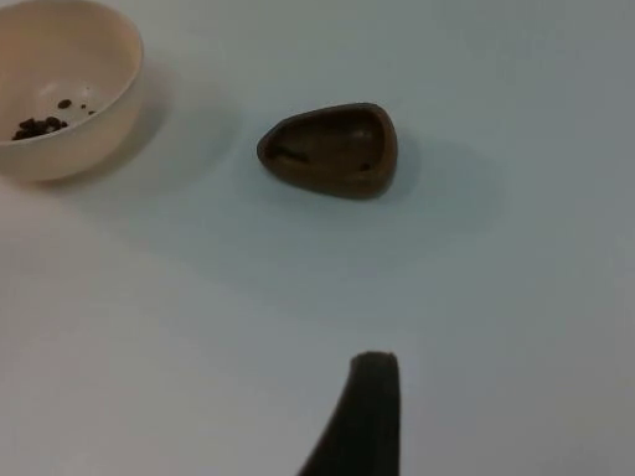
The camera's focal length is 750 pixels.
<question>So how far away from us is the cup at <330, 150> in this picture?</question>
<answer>522 mm</answer>
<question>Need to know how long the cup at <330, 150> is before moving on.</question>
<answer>94 mm</answer>
